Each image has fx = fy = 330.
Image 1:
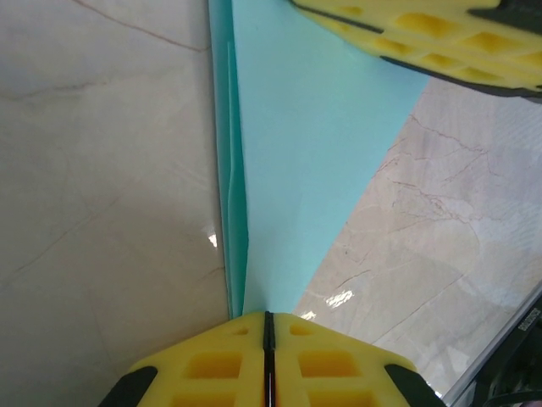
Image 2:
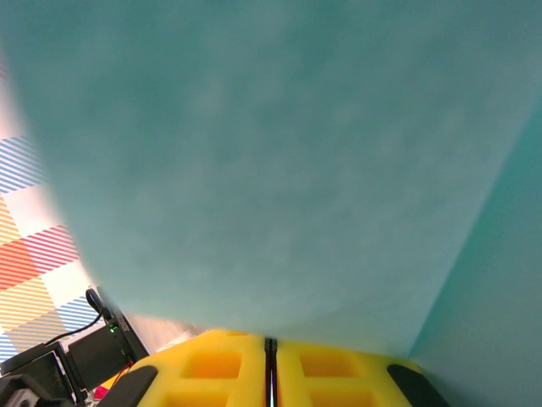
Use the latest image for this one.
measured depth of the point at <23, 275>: 60.9 cm
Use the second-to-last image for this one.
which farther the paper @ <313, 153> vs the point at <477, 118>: the point at <477, 118>
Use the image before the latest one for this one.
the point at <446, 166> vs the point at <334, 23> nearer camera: the point at <334, 23>
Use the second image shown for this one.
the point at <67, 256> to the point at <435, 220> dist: 74.0 cm
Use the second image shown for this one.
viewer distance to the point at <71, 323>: 69.7 cm
